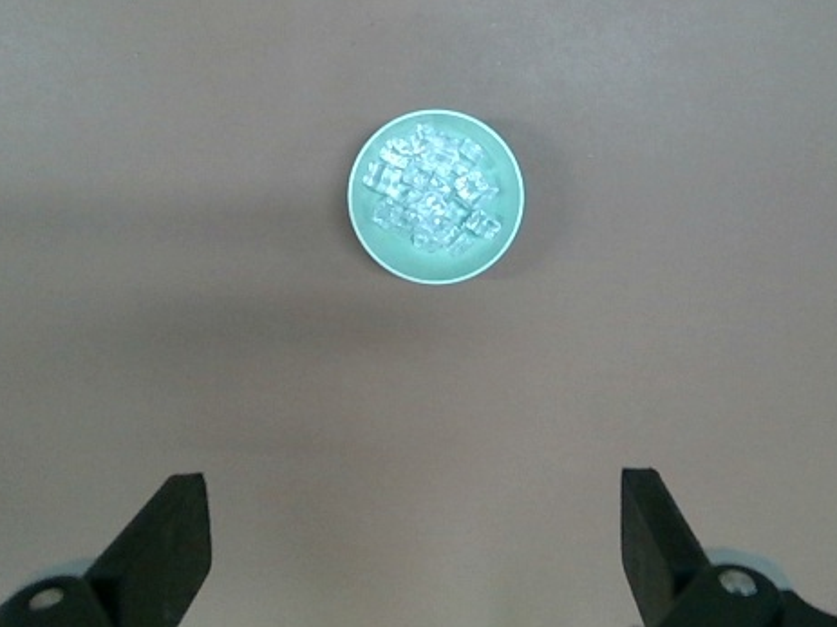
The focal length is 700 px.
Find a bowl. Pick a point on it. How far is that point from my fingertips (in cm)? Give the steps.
Where the fingertips would meet: pixel (415, 483), depth ≈ 16.4 cm
Bowl: pixel (391, 248), depth ≈ 56.9 cm
Ahead = object depth - fingertip depth = 56.9 - 16.4 = 40.5 cm
Right of the fingertips ≈ -4.6 cm
Down from the fingertips ≈ -4.4 cm
Total distance = √(ahead² + right² + down²) = √(40.5² + (-4.6)² + (-4.4)²) = 41.0 cm
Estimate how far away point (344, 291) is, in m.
0.603
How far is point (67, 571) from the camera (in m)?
0.647
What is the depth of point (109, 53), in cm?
57.1
